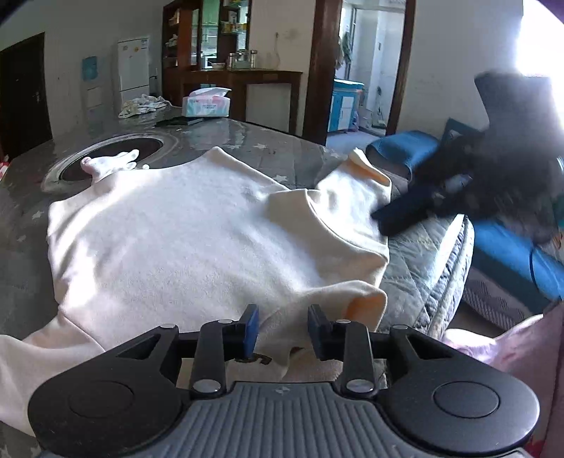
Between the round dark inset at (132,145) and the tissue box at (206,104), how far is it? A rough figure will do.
0.23m

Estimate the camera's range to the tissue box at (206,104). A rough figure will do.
0.59m

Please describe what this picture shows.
The picture shows a cream garment spread over a dark speckled surface in an indoor room, with a black gripper in the foreground, a blurred dark object at the right, and wooden furniture and a doorway in the background.

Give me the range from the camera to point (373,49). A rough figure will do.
2.85m

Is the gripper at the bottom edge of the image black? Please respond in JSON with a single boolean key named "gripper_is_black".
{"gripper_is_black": true}

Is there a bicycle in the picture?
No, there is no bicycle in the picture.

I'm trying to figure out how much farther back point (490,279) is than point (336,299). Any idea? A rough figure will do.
0.68m

